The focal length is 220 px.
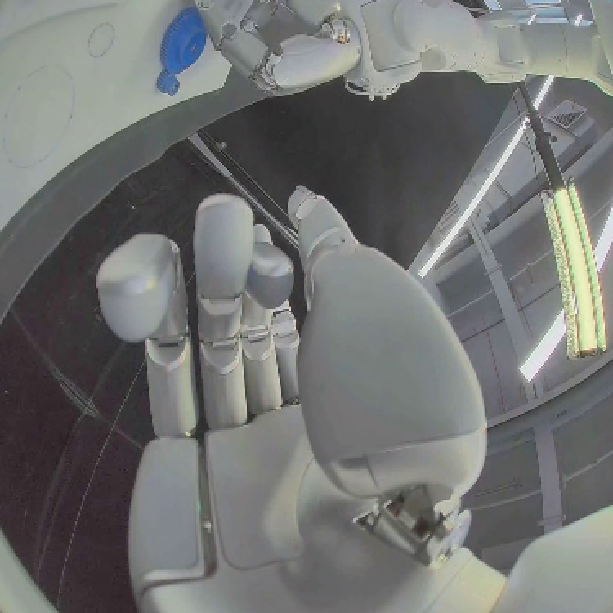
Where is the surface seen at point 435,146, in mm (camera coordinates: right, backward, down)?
(644, -853, -626)

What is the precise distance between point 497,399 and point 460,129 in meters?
2.047

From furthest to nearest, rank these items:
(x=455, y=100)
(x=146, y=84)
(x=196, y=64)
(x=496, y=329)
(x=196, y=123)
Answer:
1. (x=496, y=329)
2. (x=455, y=100)
3. (x=196, y=123)
4. (x=196, y=64)
5. (x=146, y=84)

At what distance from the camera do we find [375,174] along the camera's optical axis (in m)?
0.967

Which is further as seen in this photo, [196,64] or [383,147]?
[383,147]

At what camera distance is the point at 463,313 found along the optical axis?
2285 mm

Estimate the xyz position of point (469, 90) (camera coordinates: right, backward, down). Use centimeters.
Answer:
(79.9, -66.7, -82.3)

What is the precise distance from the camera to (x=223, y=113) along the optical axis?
37.0 cm

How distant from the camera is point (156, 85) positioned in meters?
0.156

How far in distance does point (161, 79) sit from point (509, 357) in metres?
2.738

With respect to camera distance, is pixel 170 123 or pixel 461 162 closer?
pixel 170 123

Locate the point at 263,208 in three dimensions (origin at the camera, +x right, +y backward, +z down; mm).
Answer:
(-203, -982, -365)

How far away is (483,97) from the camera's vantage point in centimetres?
66.7

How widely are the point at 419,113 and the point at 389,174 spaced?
0.287 meters

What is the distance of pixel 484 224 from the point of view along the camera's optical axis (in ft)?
7.146

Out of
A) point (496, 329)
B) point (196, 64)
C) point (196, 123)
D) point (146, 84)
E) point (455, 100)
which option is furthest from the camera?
point (496, 329)

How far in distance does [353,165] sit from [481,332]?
2.211 m

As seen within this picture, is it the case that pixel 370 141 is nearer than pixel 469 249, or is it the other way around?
pixel 370 141

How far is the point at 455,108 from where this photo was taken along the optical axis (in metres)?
0.733

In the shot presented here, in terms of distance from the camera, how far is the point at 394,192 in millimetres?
1011

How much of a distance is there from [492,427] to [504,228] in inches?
72.40

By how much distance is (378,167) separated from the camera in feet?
3.102

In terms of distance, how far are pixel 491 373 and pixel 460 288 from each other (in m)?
0.992
